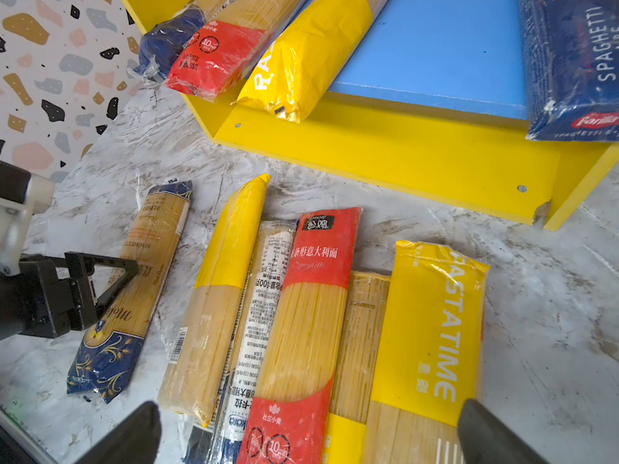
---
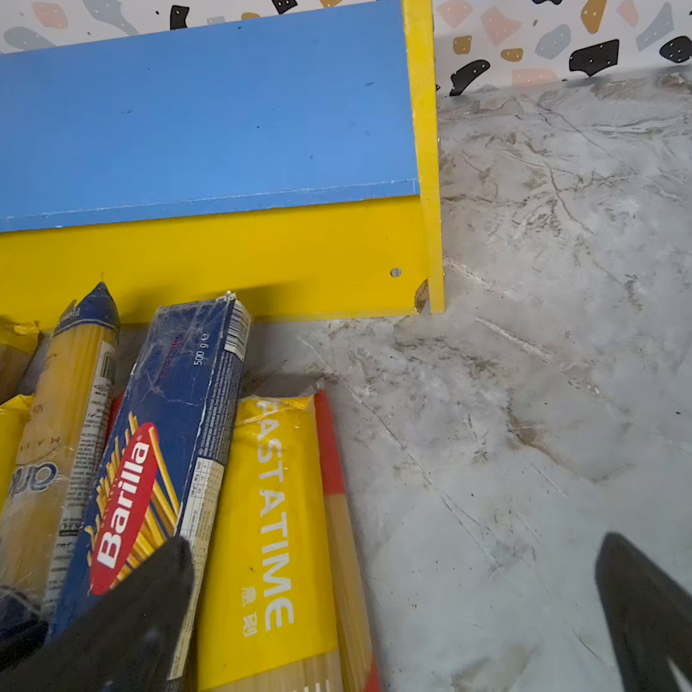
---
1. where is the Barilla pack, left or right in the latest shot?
left
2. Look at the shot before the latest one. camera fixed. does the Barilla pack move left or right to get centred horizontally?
left
